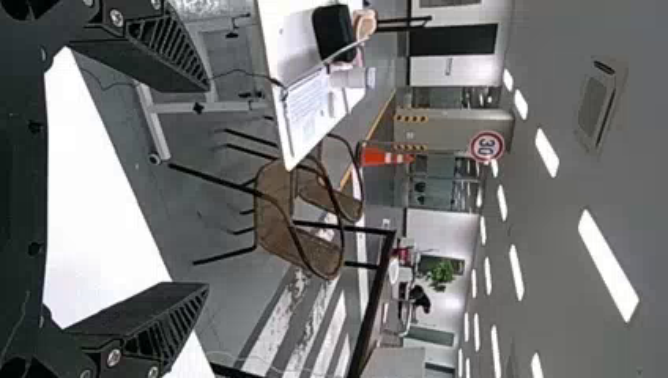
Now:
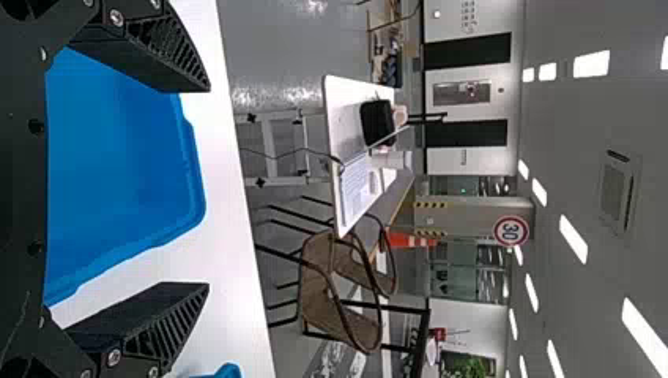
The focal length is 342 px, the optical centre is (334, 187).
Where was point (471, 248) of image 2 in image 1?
[450, 160]
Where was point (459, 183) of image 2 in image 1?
[442, 95]
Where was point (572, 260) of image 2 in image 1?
[543, 173]
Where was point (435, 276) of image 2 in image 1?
[414, 188]
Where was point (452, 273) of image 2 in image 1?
[430, 184]
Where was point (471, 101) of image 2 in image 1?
[461, 2]
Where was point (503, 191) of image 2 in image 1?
[486, 103]
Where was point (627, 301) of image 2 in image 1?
[586, 212]
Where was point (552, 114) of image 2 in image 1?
[544, 18]
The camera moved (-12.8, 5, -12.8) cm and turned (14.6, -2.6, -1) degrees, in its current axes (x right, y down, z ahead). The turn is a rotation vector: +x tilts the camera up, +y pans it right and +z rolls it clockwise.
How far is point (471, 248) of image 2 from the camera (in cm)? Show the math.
Same point in image 1: (450, 160)
Lens distortion: small
With the camera's turn undone = (450, 160) rotated by (-14.6, 2.6, 1) degrees = (469, 250)
Disparity in x = 469 − 471 = -2 px, too small to triangulate
Estimated depth ≈ 968.2 cm
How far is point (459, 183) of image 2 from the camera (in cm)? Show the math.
Same point in image 1: (442, 95)
Lens distortion: small
With the camera's turn undone = (442, 95) rotated by (-14.6, 2.6, 1) degrees = (456, 186)
Disparity in x = 456 − 459 = -3 px, too small to triangulate
Estimated depth ≈ 977.5 cm
